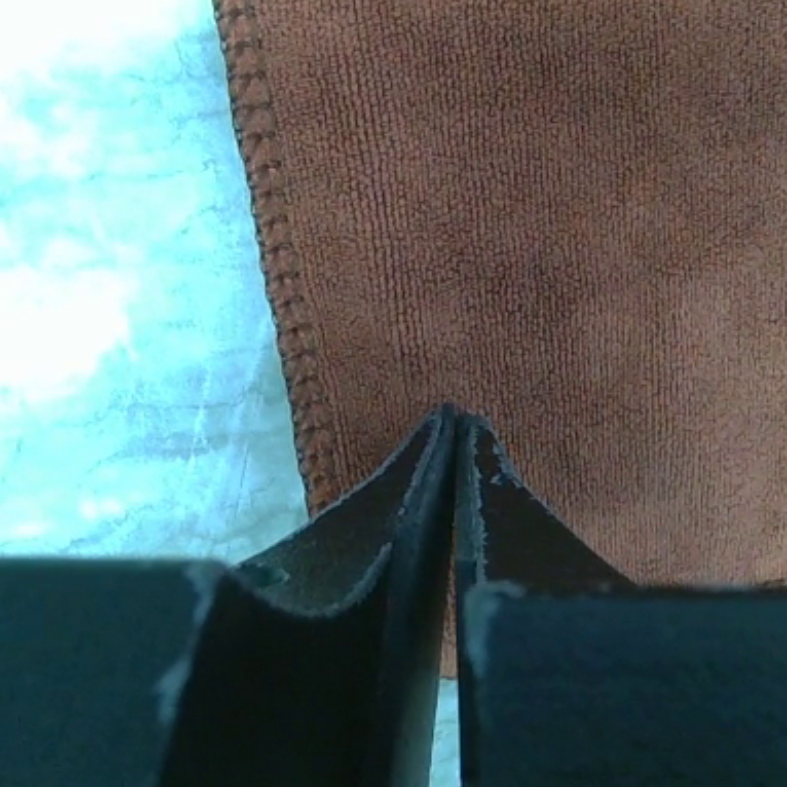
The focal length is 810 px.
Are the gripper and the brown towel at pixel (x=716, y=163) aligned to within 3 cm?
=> nope
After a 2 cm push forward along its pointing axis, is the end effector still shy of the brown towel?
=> yep
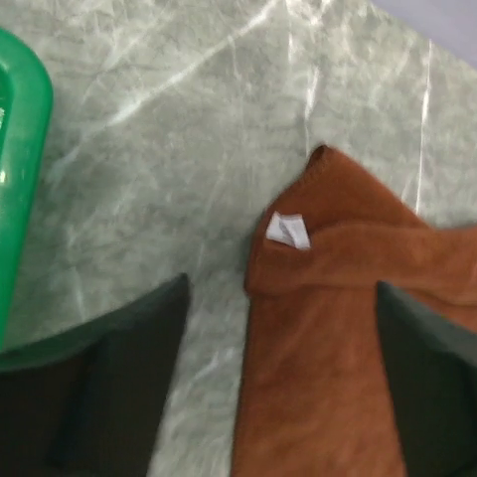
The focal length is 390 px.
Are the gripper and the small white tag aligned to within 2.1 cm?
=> nope
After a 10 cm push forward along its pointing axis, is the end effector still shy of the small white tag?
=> nope
